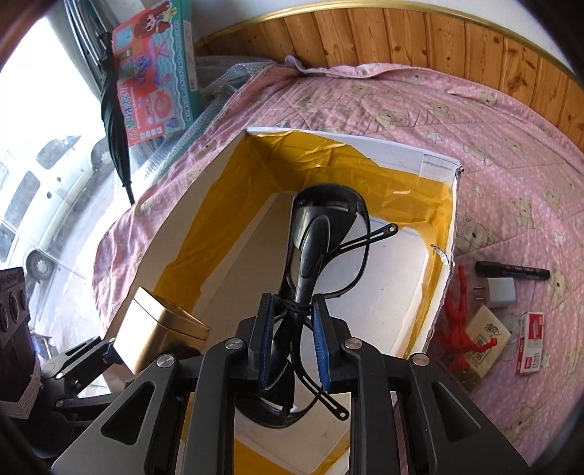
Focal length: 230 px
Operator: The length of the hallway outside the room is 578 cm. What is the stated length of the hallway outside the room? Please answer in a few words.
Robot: 578 cm
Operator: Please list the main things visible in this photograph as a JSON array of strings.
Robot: ["black gripper", "open box with yellow-orange edges", "dark object with thin curved parts", "pink patterned cloth", "wooden panel", "black pen-like object", "small grey block", "red object", "small beige block", "small red and white item"]
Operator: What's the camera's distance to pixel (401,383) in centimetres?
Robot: 6.1 cm.
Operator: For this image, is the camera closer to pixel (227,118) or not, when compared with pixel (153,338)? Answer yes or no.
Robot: No.
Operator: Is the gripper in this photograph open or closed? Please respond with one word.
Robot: Closed
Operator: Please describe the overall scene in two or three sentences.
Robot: A black gripper reaches into an open box with a white interior and yellow-orange edges, where a dark object with thin, curved parts can be seen. The box rests on a pink patterned cloth, with several small items to its right. A wooden panel with vertical boards stands in the background.
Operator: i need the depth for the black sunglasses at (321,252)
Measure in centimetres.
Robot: 11.6 cm.
